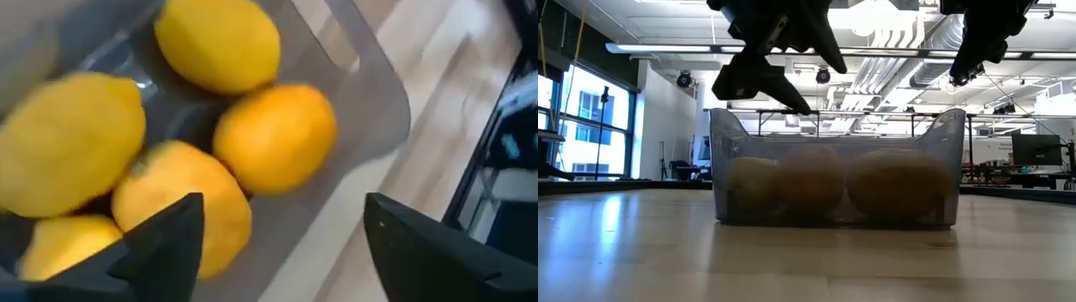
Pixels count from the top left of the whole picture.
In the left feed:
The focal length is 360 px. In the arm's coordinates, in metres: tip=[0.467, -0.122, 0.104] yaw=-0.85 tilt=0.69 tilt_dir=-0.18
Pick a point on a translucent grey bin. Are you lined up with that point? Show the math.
Translucent grey bin: at (347, 71)
Going straight down, the gripper lands at: (213, 199)
Gap right in the image ≈ 0.141 m
Gap up in the image ≈ 0.091 m
Image right, in the arm's axes = (cos(yaw), sin(yaw)) = (cos(-0.85), sin(-0.85)) = (0.660, -0.751)
Image up, in the arm's axes = (-sin(yaw), cos(yaw)) = (0.751, 0.660)
Move = gap right × image right + gap up × image up = 0.141 × (0.660, -0.751) + 0.091 × (0.751, 0.660) = (0.161, -0.046) m
Goal = tip + move = (0.467, -0.122) + (0.161, -0.046) = (0.628, -0.168) m
Distance to move = √(0.161² + (-0.046)²) = 0.167 m
Lined up (within 0.02 m)? 0.167 ≥ 0.02, so no
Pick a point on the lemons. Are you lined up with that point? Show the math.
Lemons: at (219, 35)
Going straight down, the gripper lands at: (213, 199)
Gap right in the image ≈ 0.006 m
Gap up in the image ≈ 0.076 m
Image right, in the arm's axes = (cos(yaw), sin(yaw)) = (cos(-0.85), sin(-0.85)) = (0.660, -0.751)
Image up, in the arm's axes = (-sin(yaw), cos(yaw)) = (0.751, 0.660)
Move = gap right × image right + gap up × image up = 0.006 × (0.660, -0.751) + 0.076 × (0.751, 0.660) = (0.061, 0.046) m
Goal = tip + move = (0.467, -0.122) + (0.061, 0.046) = (0.528, -0.076) m
Distance to move = √(0.061² + 0.046²) = 0.076 m
Lined up (within 0.02 m)? 0.076 ≥ 0.02, so no
